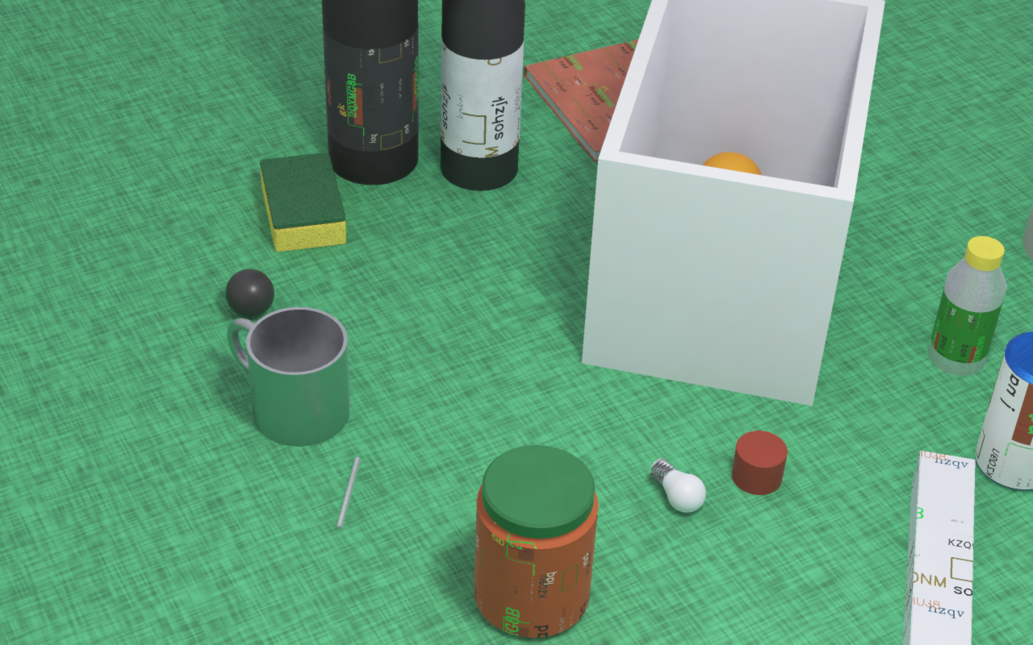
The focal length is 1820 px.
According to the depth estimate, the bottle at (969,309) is 153 cm from the camera.
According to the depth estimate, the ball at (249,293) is 157 cm from the camera.
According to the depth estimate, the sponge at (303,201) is 167 cm from the camera.
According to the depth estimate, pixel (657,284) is 149 cm from the camera.
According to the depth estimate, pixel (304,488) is 145 cm from the camera.
